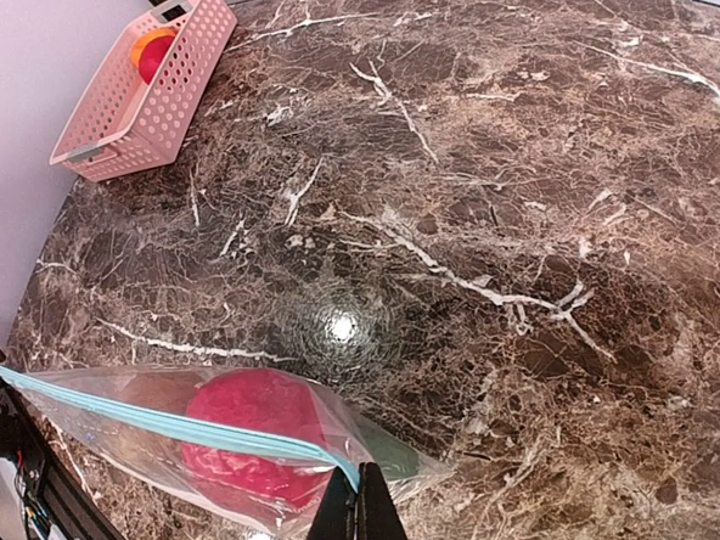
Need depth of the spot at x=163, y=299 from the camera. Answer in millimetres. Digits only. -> 380
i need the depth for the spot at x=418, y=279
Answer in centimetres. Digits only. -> 29
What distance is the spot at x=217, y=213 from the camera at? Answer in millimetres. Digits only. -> 392
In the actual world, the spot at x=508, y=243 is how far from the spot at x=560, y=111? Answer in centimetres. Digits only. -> 13
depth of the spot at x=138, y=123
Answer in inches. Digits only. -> 15
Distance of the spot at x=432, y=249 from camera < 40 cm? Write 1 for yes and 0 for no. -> 1
